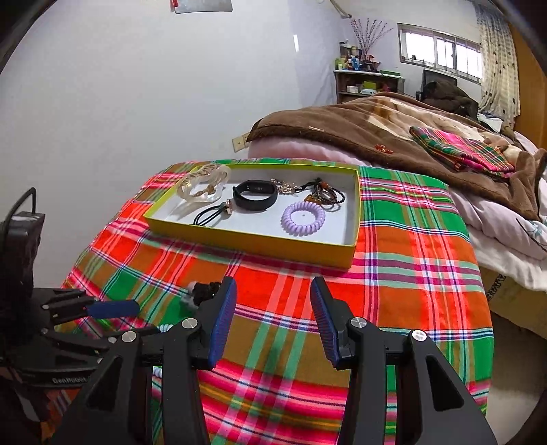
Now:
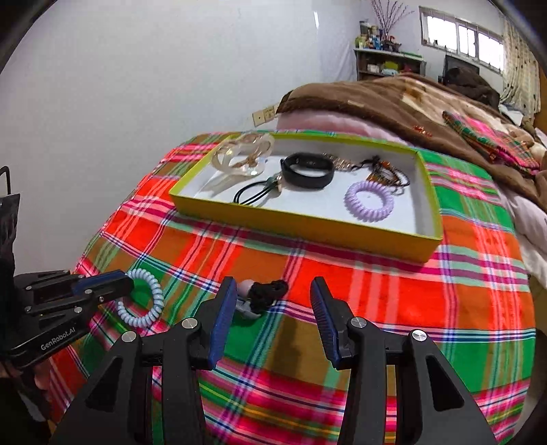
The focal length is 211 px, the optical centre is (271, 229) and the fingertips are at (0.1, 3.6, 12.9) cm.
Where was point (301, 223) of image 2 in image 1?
[242, 239]
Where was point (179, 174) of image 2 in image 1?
[155, 200]
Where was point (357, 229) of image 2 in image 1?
[286, 242]
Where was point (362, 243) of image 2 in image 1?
[291, 253]
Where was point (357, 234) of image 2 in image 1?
[286, 246]
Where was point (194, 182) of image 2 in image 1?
[164, 208]
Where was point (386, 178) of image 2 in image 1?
[323, 197]
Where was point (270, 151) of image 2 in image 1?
[227, 179]
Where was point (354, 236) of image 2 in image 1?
[284, 248]
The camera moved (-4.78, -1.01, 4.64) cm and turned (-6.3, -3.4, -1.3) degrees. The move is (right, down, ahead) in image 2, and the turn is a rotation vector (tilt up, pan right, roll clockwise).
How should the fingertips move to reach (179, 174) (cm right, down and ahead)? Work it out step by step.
In image 1: (155, 200)
Lens distortion: too large to triangulate
Depth ≈ 30.9 cm
Right of the camera ≈ -14.8 cm
Down from the camera ≈ -8.9 cm
Offset = (right, down, depth) - fingertips = (-14.8, -8.9, 30.9) - (0.1, 3.6, 12.9) = (-14.9, -12.5, 18.0) cm
Is that point where the fingertips would close? no
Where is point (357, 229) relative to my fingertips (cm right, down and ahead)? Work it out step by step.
In image 1: (286, 242)
Lens distortion: too large to triangulate
Depth ≈ 15.1 cm
Right of the camera ≈ 6.6 cm
Down from the camera ≈ 0.0 cm
Offset = (right, down, depth) - fingertips = (6.6, 0.0, 15.1) - (0.1, 3.6, 12.9) = (6.5, -3.6, 2.2) cm
Is that point where the fingertips would close? no
